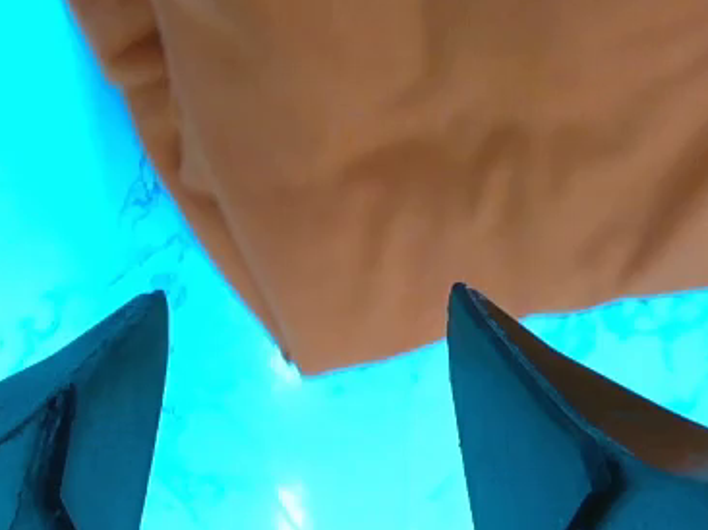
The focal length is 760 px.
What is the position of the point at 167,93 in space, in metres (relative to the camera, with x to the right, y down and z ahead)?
(-0.048, -0.044, 0.191)

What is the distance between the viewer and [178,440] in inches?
9.45

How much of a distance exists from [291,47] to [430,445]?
16.1 centimetres

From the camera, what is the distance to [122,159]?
0.665 ft

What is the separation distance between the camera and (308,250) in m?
0.19

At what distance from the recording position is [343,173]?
0.608 ft

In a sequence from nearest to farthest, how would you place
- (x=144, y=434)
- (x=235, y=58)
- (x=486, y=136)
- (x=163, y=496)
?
(x=144, y=434)
(x=235, y=58)
(x=486, y=136)
(x=163, y=496)

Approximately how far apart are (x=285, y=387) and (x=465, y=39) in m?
0.13

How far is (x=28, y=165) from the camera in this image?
0.640 ft

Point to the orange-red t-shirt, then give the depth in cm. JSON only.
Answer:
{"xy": [457, 39], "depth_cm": 17.1}

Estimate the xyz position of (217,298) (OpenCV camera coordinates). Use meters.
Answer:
(-0.041, 0.010, 0.227)

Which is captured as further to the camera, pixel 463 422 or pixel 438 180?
pixel 438 180

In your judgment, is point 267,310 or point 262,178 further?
point 267,310

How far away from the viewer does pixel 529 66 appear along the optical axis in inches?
6.95

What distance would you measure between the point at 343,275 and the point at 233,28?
69 mm

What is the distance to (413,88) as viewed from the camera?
0.580 ft

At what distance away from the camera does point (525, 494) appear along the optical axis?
0.10m

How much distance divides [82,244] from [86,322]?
0.078 feet
